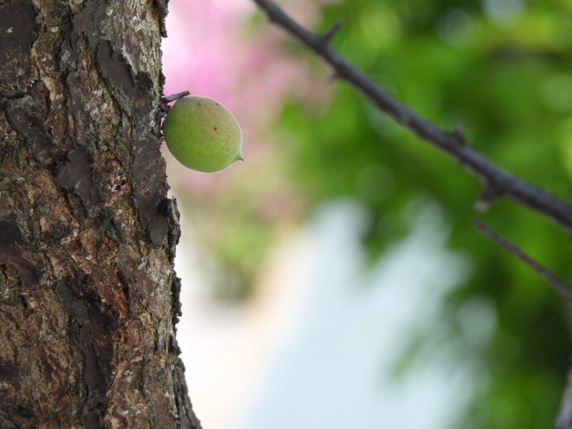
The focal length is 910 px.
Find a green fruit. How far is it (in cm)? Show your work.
Pixel: (203, 134)
Edge pixels: (170, 108), (243, 160)
Span in pixels = √((243 - 170)² + (160 - 108)²) = 90 px
True span ≈ 2.7 cm
Depth = focal length · true span / span in pixels = 910 · 2.7 / 90 = 27.3 cm
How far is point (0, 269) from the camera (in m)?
0.262
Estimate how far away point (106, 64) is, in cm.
25.8
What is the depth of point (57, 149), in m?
0.257
